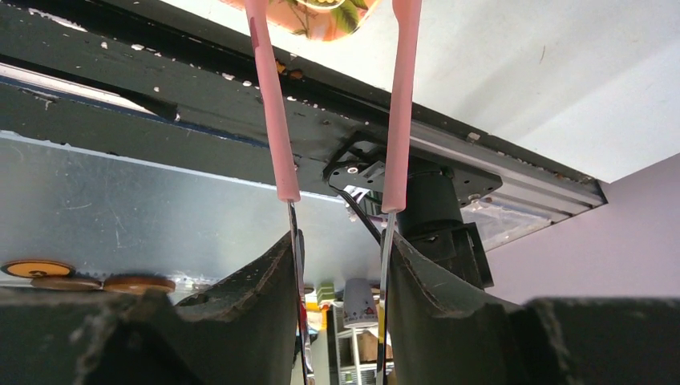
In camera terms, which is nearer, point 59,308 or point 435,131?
point 59,308

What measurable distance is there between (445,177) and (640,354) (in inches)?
12.52

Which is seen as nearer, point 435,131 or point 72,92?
point 72,92

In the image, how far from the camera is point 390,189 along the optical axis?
0.12 meters

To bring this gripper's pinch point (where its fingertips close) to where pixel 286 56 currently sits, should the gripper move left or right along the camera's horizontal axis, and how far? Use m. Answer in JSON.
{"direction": "left", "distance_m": 0.037}

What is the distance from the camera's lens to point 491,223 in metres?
0.51

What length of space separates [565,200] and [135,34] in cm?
51.2

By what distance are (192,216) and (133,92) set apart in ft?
0.63

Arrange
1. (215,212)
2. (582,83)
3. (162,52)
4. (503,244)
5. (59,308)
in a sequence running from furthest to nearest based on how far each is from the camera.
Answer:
(503,244)
(215,212)
(582,83)
(162,52)
(59,308)

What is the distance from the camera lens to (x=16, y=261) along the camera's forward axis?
45.9 cm

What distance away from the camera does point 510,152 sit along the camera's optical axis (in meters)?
0.37

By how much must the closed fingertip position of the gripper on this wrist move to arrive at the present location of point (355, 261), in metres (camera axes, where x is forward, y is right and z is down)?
(0.463, 0.023, 0.104)

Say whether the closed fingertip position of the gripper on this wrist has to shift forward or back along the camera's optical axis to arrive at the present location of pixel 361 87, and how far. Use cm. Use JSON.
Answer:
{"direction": "forward", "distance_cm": 11.2}

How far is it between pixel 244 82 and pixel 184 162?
0.358ft

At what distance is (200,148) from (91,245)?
27.1cm

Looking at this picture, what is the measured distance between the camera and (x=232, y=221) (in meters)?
0.42

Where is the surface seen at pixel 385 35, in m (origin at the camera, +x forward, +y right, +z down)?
(0.216, 0.027, -0.099)

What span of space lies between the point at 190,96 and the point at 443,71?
0.593 ft

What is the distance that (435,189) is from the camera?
1.069 ft

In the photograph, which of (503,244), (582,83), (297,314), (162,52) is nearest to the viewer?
(297,314)

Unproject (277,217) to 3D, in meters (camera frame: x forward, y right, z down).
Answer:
(0.422, -0.080, 0.030)

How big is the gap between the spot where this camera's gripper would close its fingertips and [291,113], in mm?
147

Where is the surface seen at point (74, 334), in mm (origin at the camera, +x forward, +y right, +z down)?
(32, -26, 13)

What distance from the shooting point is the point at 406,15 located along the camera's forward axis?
0.13 m

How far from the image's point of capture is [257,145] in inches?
11.49

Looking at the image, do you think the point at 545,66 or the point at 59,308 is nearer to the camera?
the point at 59,308

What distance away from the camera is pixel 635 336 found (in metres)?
0.03
